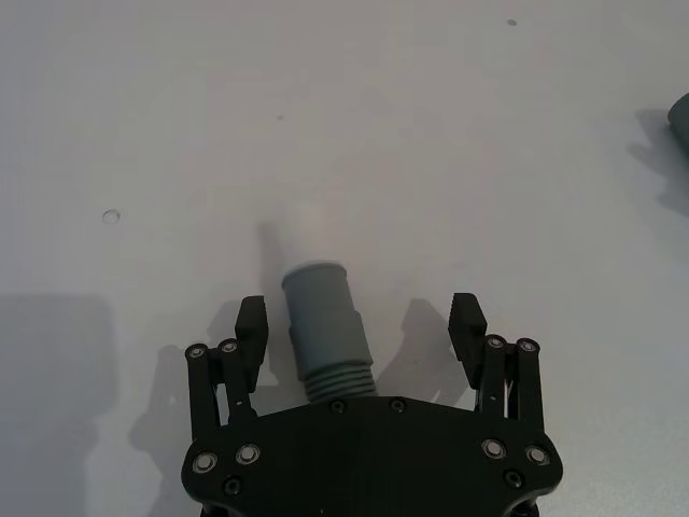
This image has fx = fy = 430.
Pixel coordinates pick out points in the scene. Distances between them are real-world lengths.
est. distance pixel x=339, y=323 to pixel x=632, y=500 ... 14 cm
3D distance between pixel x=25, y=464 and pixel x=447, y=289 ... 18 cm
pixel x=447, y=289 depth value ... 20 cm
pixel x=25, y=464 distance from lens ... 15 cm
viewer distance to pixel x=97, y=463 ... 16 cm
